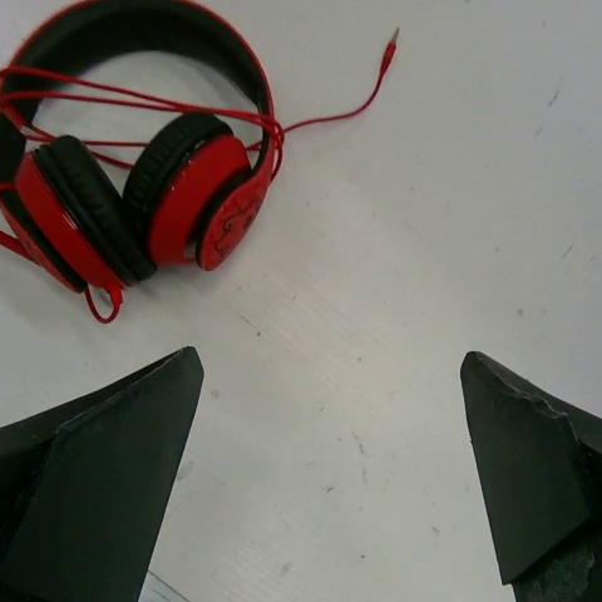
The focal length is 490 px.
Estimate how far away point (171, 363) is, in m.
0.129
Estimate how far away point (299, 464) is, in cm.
32.4
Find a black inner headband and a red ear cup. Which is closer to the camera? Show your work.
Black inner headband: pixel (104, 30), depth ≈ 30.7 cm
Red ear cup: pixel (193, 163), depth ≈ 24.2 cm
Compare the depths: 24.2 < 30.7
Closer: red ear cup
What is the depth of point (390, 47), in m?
0.367
